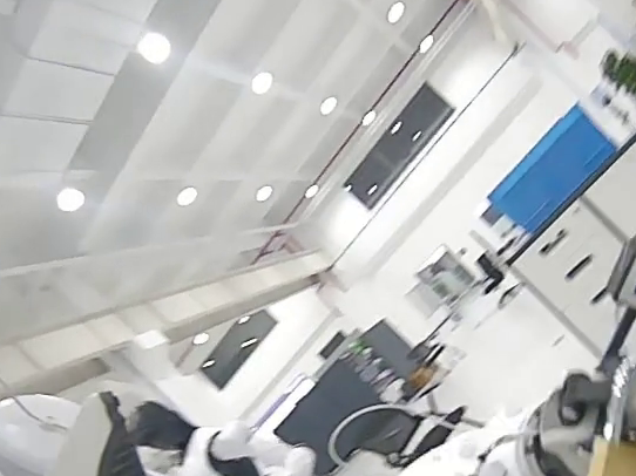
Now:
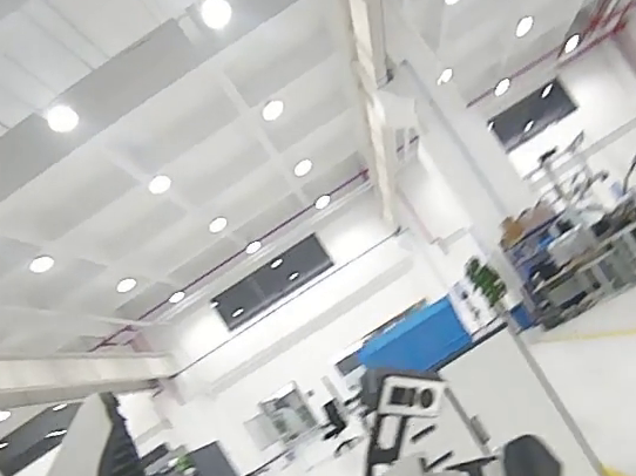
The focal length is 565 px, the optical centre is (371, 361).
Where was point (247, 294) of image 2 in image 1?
[376, 169]
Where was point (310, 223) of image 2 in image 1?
[419, 72]
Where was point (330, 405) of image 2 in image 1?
[483, 258]
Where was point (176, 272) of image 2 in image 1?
[304, 166]
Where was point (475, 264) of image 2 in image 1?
[613, 59]
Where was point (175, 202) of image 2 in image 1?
[282, 95]
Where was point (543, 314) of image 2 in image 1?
out of view
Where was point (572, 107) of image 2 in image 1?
out of view
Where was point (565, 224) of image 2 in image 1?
out of view
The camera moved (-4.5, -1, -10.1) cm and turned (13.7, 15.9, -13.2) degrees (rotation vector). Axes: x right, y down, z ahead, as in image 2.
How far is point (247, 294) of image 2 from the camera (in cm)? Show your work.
Same point in image 1: (376, 169)
Lens distortion: small
Without the rotation = (376, 169) rotated by (-13.7, -15.9, 13.2) degrees = (248, 296)
Disparity in y = 296 − 294 = 2 px, too small to triangulate
Estimated depth ≈ 724.1 cm
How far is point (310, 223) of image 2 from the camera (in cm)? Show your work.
Same point in image 1: (419, 72)
Lens distortion: small
Without the rotation = (419, 72) rotated by (-13.7, -15.9, 13.2) degrees = (309, 225)
Disparity in y = 225 − 223 = 2 px, too small to triangulate
Estimated depth ≈ 717.3 cm
